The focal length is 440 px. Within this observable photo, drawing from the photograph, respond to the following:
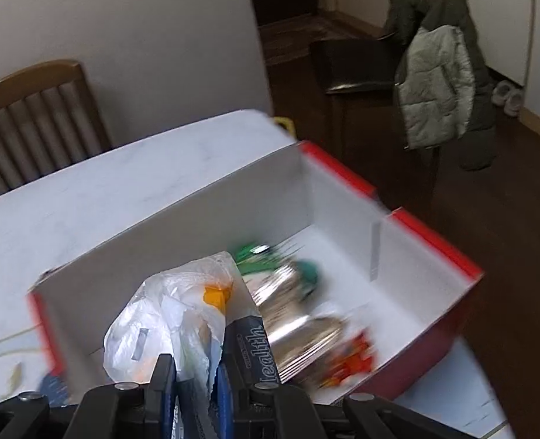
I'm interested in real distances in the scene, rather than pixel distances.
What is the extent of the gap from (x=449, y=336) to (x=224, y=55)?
1.237m

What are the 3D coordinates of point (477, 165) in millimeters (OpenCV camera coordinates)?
(668, -182, 1287)

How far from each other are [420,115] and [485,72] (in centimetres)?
25.8

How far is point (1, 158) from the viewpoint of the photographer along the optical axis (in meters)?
1.110

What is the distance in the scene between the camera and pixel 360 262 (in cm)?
41.4

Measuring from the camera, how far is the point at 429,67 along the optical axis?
119.7 cm

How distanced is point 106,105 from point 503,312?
1369 mm

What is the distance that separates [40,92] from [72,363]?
992 millimetres

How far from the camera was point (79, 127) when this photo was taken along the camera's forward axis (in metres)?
1.156

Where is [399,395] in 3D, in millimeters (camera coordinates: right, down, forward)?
(110, 138, 325)

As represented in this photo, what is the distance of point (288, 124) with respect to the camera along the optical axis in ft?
4.871

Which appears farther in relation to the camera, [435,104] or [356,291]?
[435,104]

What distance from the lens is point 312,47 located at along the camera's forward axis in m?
1.590

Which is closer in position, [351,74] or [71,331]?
[71,331]

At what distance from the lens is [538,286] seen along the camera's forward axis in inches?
47.89

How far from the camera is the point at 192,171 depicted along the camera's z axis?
1.892ft
